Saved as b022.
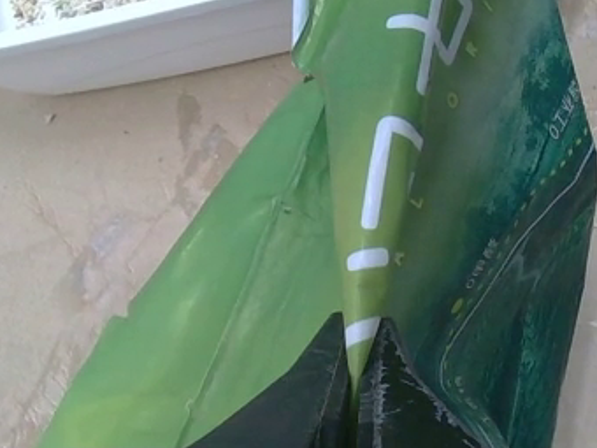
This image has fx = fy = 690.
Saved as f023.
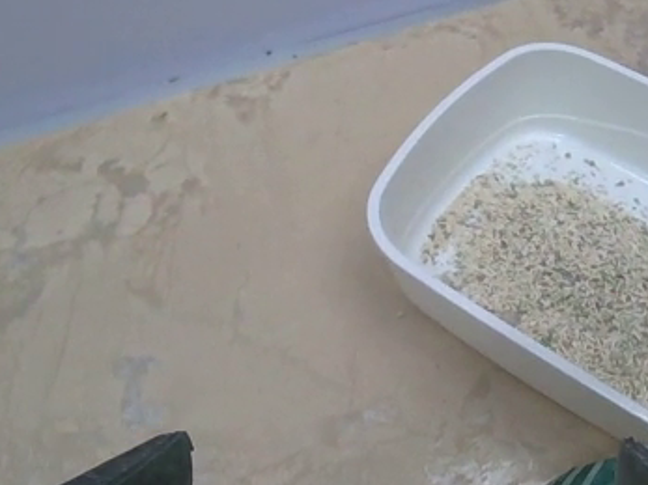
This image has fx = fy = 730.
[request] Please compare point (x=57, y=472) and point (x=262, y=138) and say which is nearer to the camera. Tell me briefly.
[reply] Point (x=57, y=472) is closer.
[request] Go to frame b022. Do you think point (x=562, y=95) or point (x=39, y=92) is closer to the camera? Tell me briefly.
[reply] That would be point (x=562, y=95).
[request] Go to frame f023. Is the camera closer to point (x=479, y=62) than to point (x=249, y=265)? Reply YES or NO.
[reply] NO
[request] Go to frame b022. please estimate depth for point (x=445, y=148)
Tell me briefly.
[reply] Close to 6.3 inches.
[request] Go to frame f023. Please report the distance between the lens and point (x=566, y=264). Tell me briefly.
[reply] It's roughly 21.2 inches from the lens.
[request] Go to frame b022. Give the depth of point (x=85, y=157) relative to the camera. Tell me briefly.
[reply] I'd estimate 15.3 inches.
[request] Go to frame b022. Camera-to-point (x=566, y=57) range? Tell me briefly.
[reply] I'd say 7.6 inches.
